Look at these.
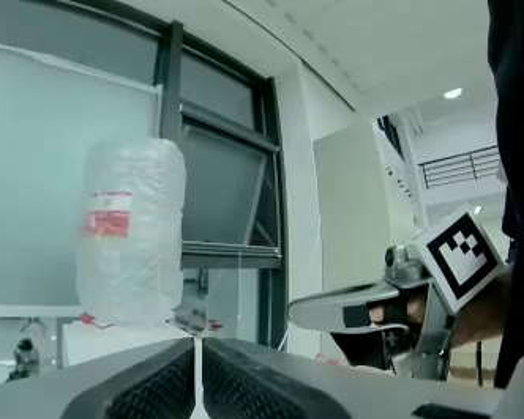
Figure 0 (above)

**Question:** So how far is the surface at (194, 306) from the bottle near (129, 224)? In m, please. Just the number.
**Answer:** 1.68

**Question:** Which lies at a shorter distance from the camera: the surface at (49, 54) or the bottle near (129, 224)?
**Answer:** bottle near (129, 224)

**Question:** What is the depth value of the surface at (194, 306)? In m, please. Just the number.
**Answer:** 1.90

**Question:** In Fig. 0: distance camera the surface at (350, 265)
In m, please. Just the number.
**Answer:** 1.44

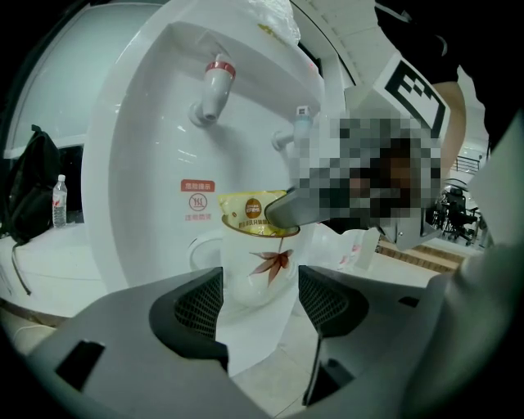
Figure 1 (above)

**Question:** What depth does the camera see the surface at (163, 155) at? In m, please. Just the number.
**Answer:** 0.21

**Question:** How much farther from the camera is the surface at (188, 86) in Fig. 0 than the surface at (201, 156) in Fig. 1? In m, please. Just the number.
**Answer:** 1.37

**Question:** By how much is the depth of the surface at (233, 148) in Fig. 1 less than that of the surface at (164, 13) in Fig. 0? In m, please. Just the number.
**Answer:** 1.05

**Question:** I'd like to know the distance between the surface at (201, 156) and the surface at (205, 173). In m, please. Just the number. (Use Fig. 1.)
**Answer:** 0.04

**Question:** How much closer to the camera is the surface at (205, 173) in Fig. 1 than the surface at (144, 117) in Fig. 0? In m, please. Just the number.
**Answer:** 0.95

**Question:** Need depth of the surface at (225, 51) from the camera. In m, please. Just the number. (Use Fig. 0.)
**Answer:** 1.79

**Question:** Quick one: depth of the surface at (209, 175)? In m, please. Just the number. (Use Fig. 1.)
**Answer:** 0.27

